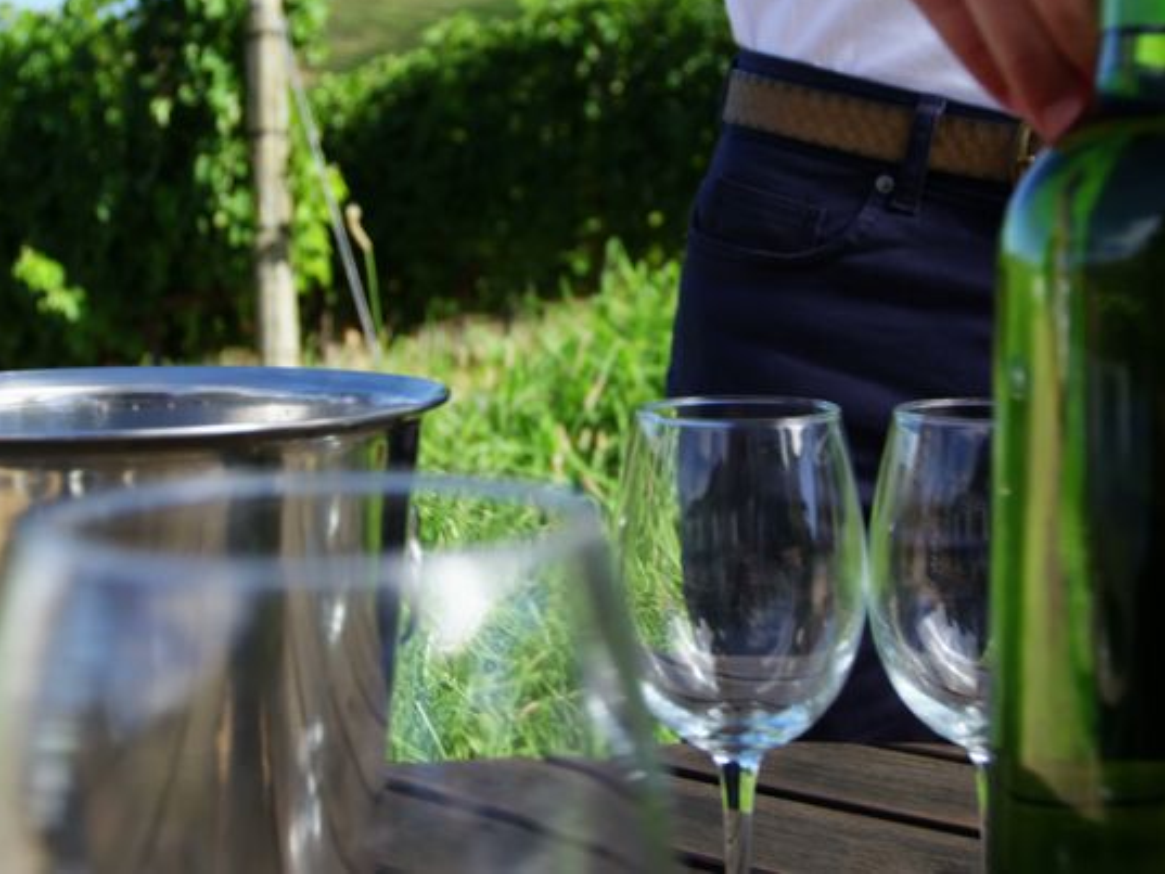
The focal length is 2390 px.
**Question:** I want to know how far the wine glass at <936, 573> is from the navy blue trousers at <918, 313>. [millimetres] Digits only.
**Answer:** 447

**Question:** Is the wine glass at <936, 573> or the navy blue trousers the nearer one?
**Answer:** wine glass

